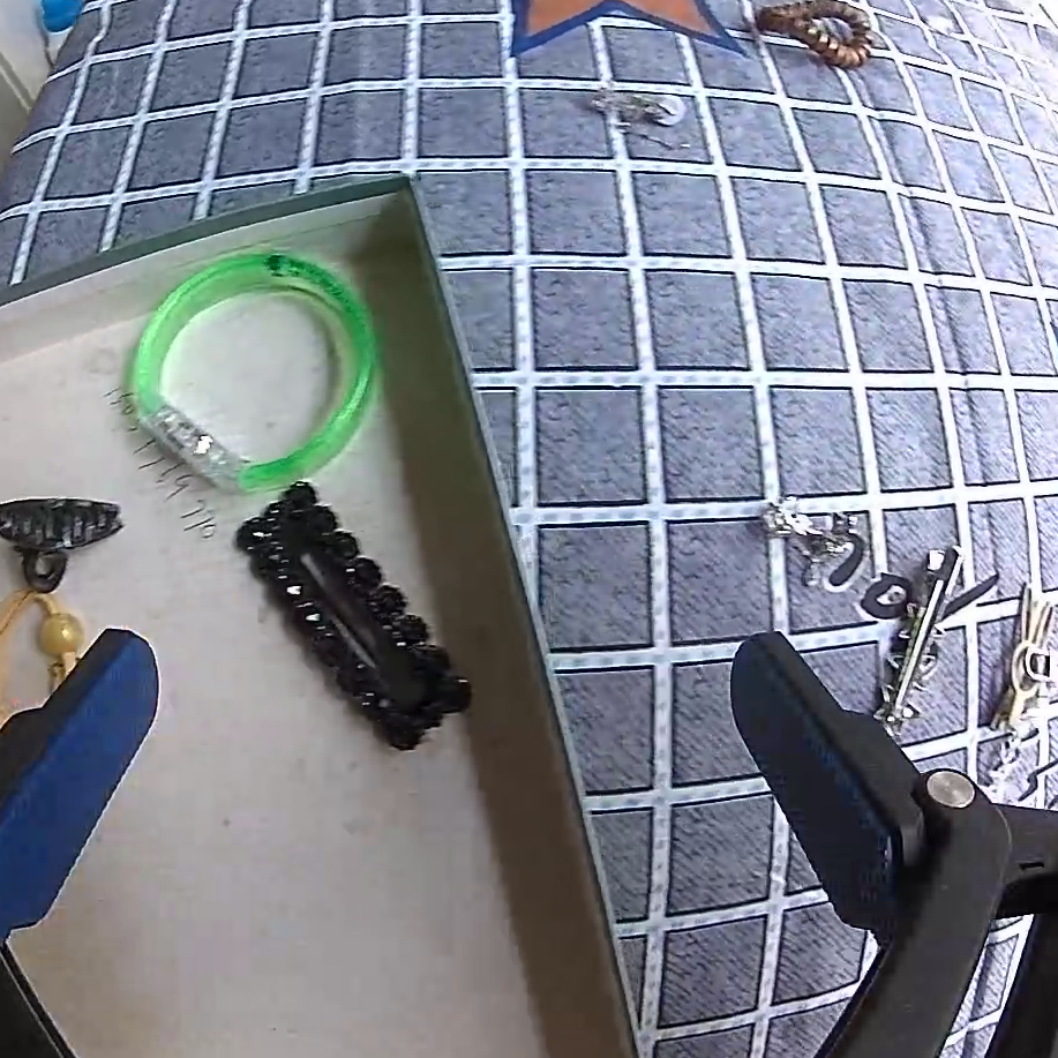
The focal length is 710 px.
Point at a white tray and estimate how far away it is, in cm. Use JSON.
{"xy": [297, 914], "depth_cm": 17.5}
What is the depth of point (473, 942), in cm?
17.3
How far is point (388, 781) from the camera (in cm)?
18.8
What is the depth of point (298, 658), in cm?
19.9
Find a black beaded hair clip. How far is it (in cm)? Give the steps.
Location: (380, 653)
Endpoints: (265, 508), (436, 723)
Apparent span = √((436 - 265)² + (723 - 508)²) = 275 px
True span ≈ 8.1 cm
Depth = focal length · true span / apparent span = 710 · 8.1 / 275 = 20.9 cm
